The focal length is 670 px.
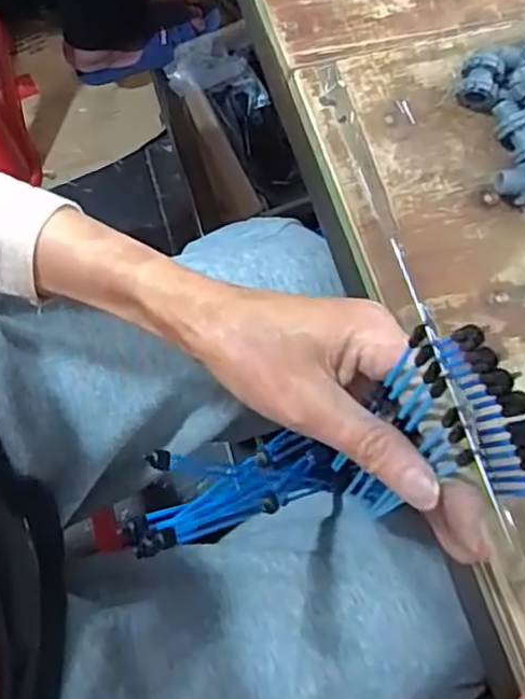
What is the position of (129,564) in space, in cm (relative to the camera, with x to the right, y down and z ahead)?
(-9.6, 14.3, 50.2)

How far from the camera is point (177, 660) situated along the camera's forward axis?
0.437m

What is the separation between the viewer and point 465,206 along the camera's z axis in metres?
0.413

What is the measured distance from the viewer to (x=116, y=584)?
49.7cm

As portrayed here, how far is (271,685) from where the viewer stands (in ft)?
1.399

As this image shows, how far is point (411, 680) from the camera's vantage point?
439 mm

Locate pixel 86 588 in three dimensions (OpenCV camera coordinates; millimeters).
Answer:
(-127, 161, 505)

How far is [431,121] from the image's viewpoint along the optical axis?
1.377ft

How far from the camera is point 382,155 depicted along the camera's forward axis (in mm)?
411

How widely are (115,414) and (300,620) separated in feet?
0.509

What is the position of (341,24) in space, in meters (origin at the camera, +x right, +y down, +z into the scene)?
(0.054, -0.216, 0.422)

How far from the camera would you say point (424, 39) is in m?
0.429

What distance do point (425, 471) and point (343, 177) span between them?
18.9 cm

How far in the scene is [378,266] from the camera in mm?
401
